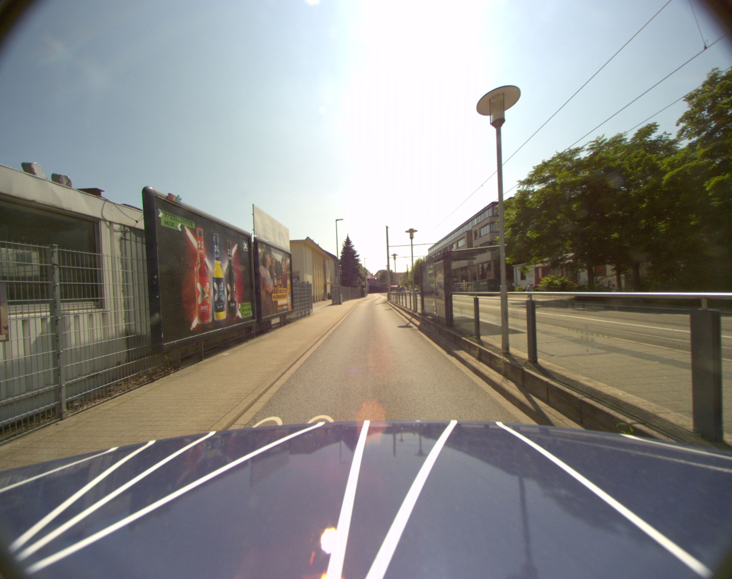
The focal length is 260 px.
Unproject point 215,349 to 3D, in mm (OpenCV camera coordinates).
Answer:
(-3995, 1480, 6745)

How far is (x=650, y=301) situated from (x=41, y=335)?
24.1 meters

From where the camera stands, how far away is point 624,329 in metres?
7.46

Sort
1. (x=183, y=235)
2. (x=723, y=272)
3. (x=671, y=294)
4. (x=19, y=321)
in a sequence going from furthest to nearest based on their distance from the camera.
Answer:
(x=671, y=294)
(x=723, y=272)
(x=183, y=235)
(x=19, y=321)

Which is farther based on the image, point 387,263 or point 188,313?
point 387,263

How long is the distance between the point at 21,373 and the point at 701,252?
2281 cm

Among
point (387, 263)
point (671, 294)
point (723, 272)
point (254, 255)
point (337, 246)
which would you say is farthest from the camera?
point (387, 263)

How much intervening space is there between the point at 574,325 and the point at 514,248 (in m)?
14.1

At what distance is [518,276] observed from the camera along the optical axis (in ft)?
129

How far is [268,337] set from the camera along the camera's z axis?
8995 mm

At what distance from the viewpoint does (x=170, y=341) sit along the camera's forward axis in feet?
15.4

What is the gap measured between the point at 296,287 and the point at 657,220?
2685 centimetres

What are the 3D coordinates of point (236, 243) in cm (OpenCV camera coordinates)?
(-363, -135, 714)

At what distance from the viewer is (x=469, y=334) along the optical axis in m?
6.97

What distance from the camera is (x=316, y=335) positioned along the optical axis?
9504mm

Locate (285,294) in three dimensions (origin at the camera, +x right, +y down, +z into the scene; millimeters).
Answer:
(-3511, 94, 11029)

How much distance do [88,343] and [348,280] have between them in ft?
154

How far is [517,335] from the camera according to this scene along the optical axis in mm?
4209

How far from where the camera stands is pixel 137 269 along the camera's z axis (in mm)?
4723

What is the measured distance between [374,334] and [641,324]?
8486mm

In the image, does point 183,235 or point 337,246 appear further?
point 337,246

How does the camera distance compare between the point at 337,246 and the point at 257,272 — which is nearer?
the point at 257,272

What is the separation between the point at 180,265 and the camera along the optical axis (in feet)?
16.3
